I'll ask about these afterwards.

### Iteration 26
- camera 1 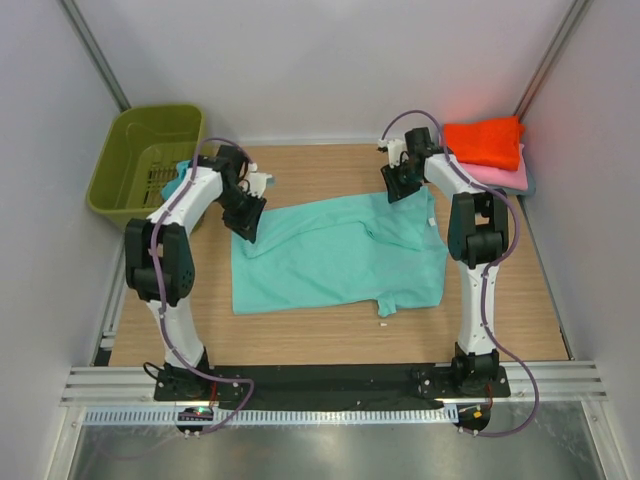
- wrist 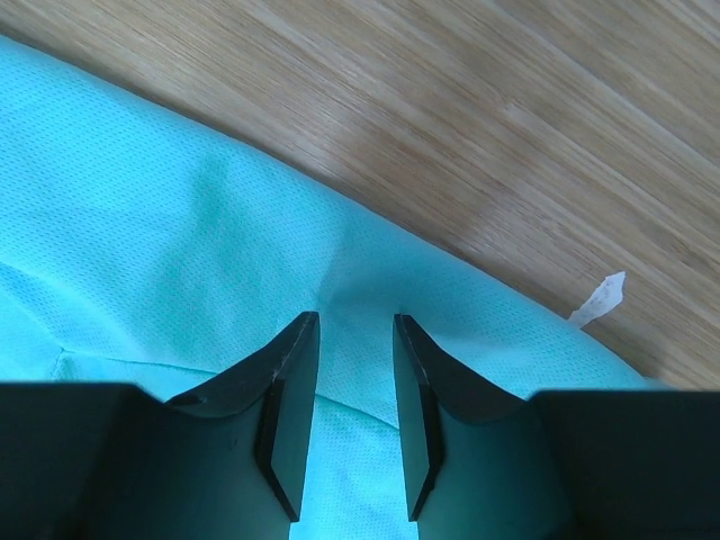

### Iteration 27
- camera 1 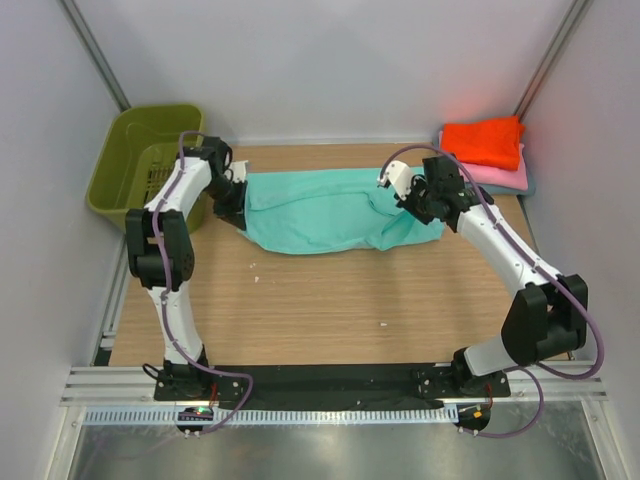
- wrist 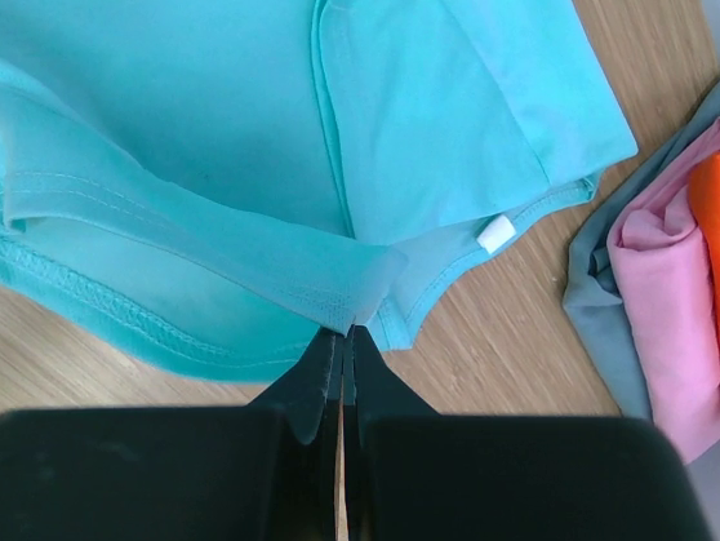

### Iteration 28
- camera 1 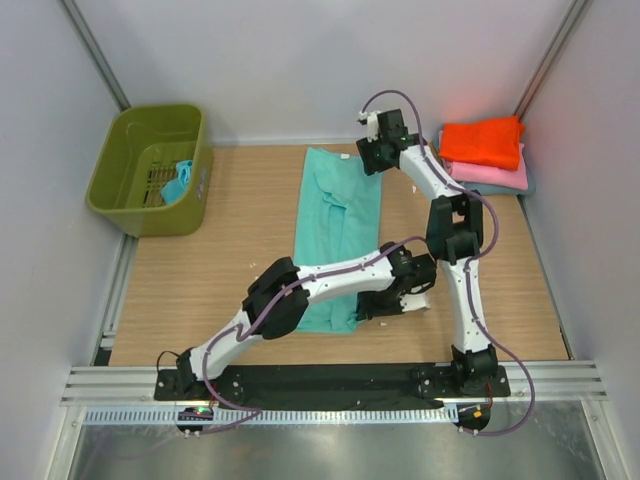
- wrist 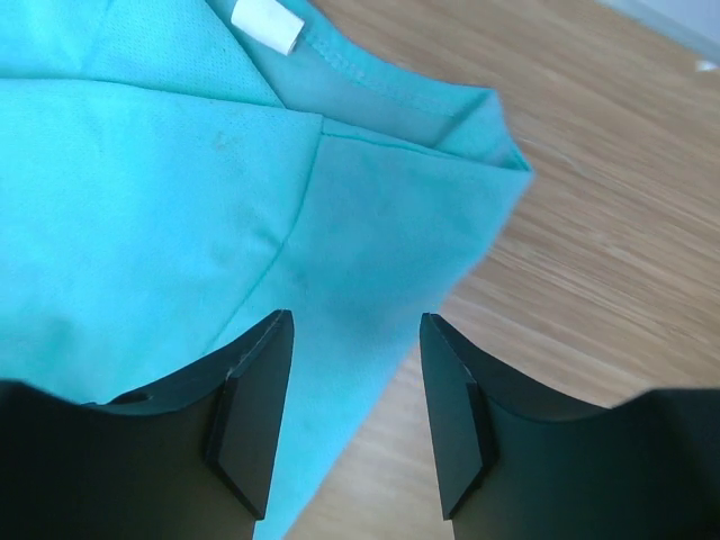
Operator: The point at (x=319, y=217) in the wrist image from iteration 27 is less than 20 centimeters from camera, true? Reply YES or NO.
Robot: NO
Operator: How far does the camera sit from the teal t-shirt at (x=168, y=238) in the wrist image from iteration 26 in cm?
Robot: 14.6 centimeters
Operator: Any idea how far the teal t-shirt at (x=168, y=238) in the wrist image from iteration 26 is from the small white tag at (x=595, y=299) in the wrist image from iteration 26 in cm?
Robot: 14.7 centimeters
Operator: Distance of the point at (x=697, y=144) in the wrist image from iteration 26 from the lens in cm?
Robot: 13.2 centimeters
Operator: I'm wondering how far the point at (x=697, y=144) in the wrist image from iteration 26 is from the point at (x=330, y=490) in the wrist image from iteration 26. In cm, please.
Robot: 18.0 centimeters
